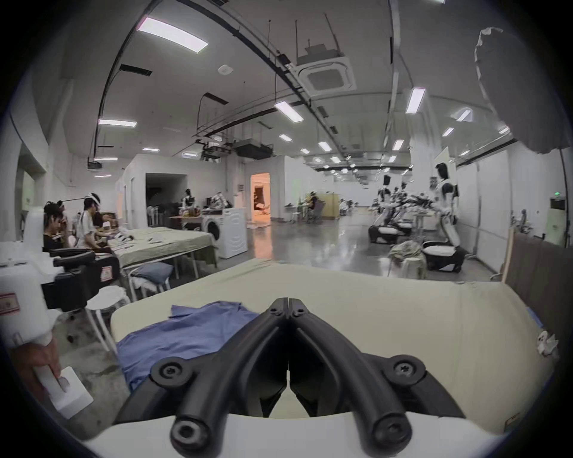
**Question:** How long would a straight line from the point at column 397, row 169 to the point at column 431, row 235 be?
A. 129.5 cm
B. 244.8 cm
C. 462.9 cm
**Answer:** C

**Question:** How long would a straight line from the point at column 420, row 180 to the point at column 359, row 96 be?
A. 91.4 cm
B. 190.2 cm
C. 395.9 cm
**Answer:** C

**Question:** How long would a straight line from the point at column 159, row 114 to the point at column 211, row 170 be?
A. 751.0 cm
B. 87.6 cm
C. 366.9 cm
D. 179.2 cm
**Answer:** C

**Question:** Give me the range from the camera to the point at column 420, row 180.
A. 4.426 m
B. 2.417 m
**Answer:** A

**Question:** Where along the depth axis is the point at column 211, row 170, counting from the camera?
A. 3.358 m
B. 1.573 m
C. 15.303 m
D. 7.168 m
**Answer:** D

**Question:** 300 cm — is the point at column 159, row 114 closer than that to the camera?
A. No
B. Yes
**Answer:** A

